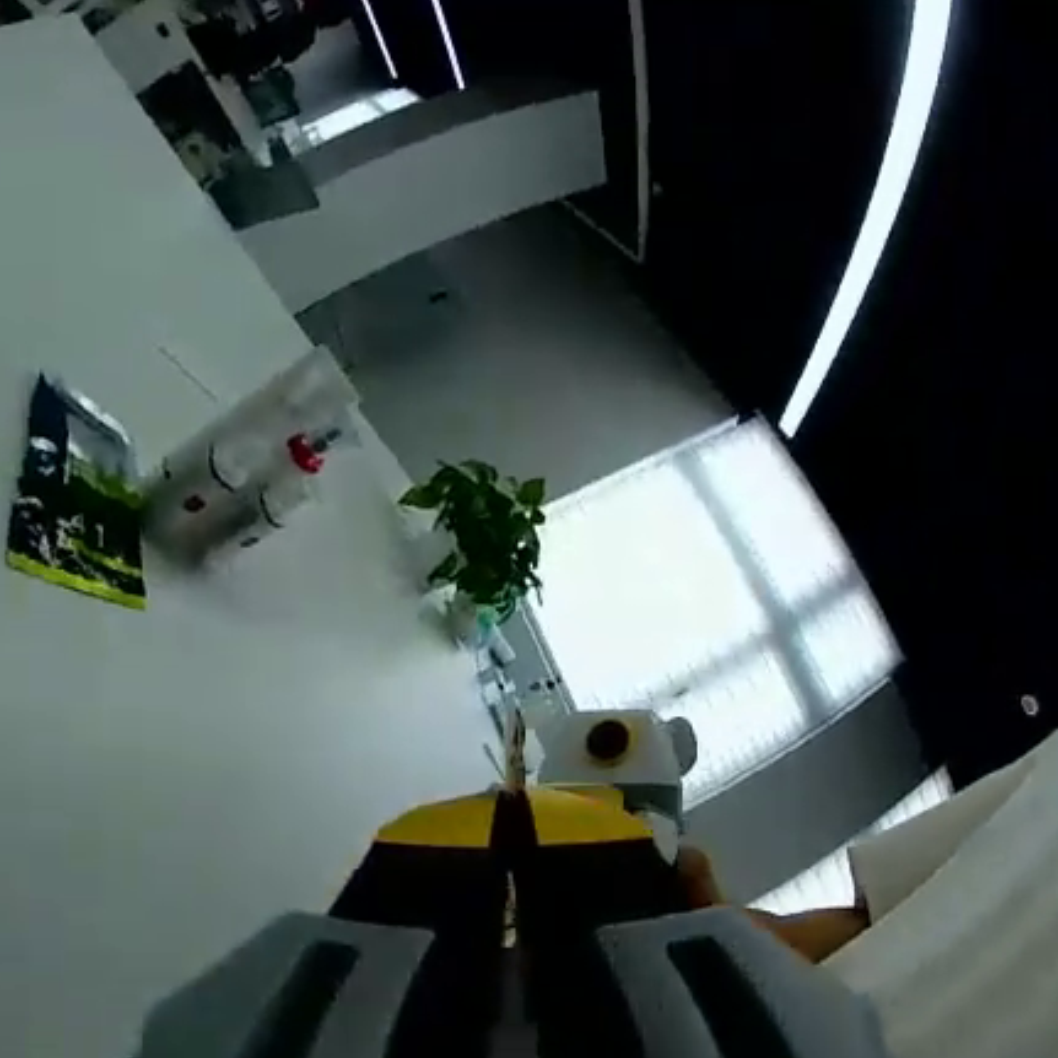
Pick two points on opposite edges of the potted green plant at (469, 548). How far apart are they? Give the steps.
Physical size ~ 35.1 cm
Opposite edges: (465, 600), (476, 463)
Size in pixels = sqrt((476 - 465)**2 + (600 - 463)**2) = 137 px
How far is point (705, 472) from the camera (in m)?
2.755
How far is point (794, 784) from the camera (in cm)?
218.0
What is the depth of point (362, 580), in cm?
81.1
